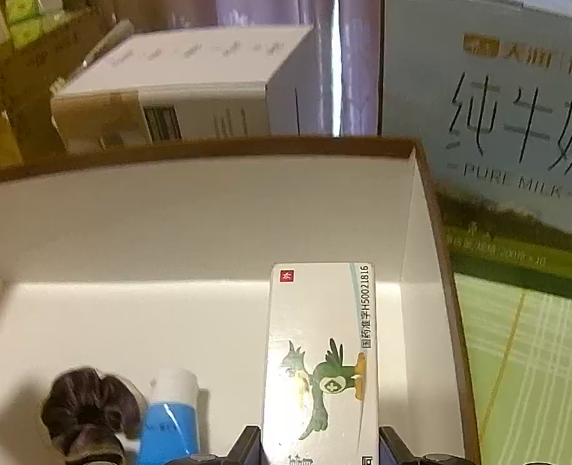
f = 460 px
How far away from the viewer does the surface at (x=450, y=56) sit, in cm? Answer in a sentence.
The depth of the surface at (x=450, y=56) is 22.8 centimeters.
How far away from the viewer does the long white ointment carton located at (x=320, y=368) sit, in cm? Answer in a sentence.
The depth of the long white ointment carton located at (x=320, y=368) is 13.4 centimeters.
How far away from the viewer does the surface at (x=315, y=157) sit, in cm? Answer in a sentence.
The depth of the surface at (x=315, y=157) is 26.1 centimeters.
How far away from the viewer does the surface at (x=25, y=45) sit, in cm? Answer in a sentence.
The depth of the surface at (x=25, y=45) is 85.7 centimeters.
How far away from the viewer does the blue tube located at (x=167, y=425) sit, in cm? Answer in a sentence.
The depth of the blue tube located at (x=167, y=425) is 23.1 centimeters.
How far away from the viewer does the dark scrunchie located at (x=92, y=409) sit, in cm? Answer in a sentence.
The depth of the dark scrunchie located at (x=92, y=409) is 22.8 centimeters.
